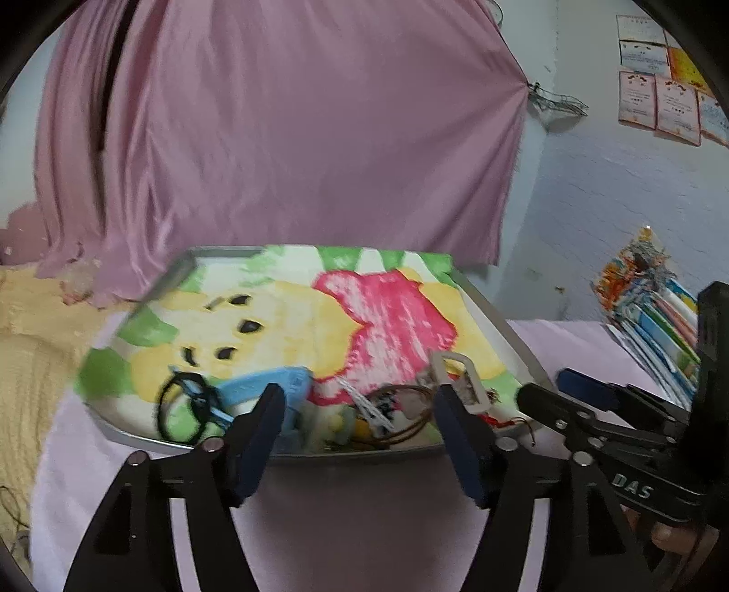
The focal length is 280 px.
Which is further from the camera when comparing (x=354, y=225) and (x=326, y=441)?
(x=354, y=225)

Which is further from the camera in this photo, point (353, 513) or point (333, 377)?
point (333, 377)

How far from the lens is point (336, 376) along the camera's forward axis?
0.704 ft

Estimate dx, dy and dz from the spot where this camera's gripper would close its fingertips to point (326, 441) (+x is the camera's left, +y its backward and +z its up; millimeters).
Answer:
(21, -35, -44)

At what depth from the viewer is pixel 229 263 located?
310 millimetres

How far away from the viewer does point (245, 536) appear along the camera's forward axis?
106 mm

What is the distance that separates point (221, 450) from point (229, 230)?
87.2cm

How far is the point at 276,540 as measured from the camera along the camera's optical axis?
0.11 meters

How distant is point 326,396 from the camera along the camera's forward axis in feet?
0.65

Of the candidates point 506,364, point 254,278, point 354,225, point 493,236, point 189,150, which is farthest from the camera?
point 493,236

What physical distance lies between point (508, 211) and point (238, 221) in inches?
45.49

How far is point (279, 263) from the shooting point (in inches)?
12.45

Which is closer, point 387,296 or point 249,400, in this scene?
point 249,400

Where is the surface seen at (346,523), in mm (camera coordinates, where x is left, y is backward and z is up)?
(8, -125, -114)

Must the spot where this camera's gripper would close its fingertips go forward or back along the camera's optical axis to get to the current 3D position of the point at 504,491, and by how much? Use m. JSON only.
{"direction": "back", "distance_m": 0.076}

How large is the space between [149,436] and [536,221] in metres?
1.50

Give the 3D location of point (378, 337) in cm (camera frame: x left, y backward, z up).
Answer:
(-1.7, -26.6, -1.9)

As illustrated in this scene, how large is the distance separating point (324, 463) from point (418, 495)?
63 millimetres

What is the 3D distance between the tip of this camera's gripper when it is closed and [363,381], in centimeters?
8.5

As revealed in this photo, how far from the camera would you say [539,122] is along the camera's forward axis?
34.82 inches

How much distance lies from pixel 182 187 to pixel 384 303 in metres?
0.77

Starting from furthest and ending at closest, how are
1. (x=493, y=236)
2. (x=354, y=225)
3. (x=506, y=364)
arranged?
1. (x=493, y=236)
2. (x=354, y=225)
3. (x=506, y=364)

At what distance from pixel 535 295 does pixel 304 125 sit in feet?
3.97

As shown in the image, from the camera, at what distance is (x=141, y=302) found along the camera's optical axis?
0.20m

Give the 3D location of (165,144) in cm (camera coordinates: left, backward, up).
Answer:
(60.0, -57.8, 53.0)

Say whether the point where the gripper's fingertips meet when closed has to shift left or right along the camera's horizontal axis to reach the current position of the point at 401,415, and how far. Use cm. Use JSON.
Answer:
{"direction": "right", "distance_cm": 3.0}

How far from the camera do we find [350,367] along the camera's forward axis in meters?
0.23
